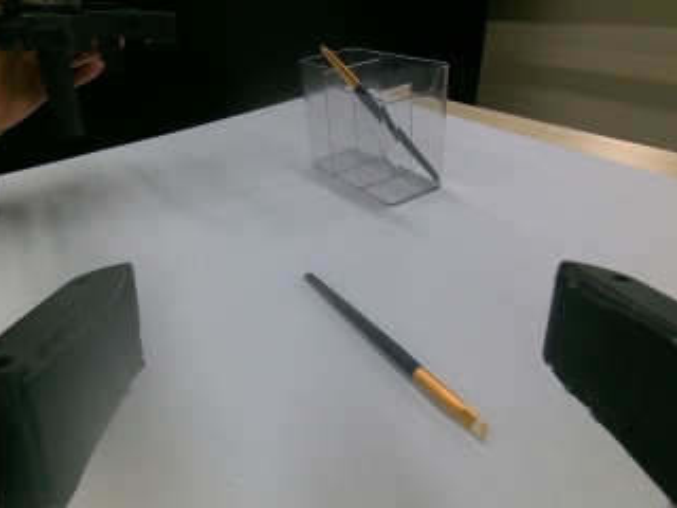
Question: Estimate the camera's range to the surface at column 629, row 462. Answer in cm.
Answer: About 18.7cm from the camera.

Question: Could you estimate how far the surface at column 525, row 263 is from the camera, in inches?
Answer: 11.9in, roughly.

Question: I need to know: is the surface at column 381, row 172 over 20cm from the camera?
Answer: Yes

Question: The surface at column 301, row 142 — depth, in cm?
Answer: Maybe 52.2cm.

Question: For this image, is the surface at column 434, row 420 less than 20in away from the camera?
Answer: Yes

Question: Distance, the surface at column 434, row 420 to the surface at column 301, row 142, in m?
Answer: Looks like 0.381m.

